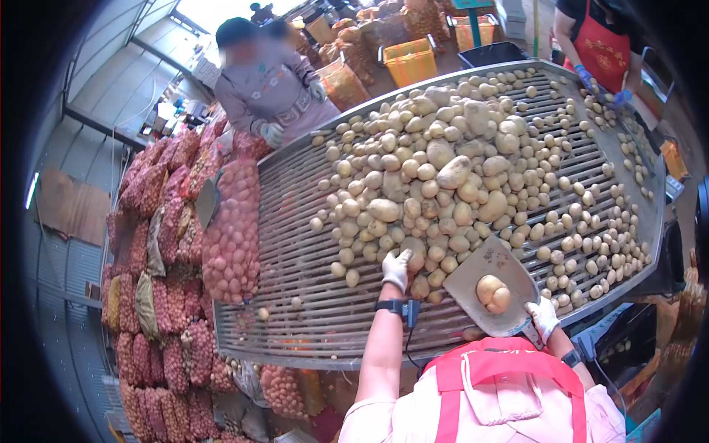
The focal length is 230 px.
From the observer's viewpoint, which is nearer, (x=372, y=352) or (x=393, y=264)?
(x=372, y=352)

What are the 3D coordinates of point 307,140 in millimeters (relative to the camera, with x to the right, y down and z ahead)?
(-260, -392, 877)

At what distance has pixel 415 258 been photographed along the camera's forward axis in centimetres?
53.7

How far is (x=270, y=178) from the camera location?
893mm

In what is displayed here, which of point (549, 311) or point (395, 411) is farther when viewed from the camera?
point (549, 311)

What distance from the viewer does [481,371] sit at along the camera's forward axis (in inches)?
9.11

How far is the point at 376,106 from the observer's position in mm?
736

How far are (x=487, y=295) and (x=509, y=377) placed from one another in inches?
10.36

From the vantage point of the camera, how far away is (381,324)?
0.413 metres

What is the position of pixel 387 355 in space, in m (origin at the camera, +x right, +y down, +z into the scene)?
(0.034, 0.221, 0.365)

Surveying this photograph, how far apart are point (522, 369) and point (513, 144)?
1.678 ft

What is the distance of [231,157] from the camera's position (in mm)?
1564

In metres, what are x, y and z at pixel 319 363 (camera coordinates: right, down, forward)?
(-0.150, 0.396, 0.599)

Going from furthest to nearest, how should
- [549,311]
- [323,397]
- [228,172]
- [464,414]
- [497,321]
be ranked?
[323,397], [228,172], [497,321], [549,311], [464,414]

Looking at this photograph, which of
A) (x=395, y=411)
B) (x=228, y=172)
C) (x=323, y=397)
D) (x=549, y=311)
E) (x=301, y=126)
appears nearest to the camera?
(x=395, y=411)

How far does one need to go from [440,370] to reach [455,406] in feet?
0.234

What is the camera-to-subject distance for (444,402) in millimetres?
207

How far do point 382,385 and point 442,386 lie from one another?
120 millimetres

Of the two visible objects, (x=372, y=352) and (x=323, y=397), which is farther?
(x=323, y=397)

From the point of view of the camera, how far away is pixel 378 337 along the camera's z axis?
393 millimetres

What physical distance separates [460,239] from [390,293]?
0.726ft

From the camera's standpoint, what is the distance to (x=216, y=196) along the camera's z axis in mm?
670

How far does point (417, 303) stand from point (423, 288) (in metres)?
0.100
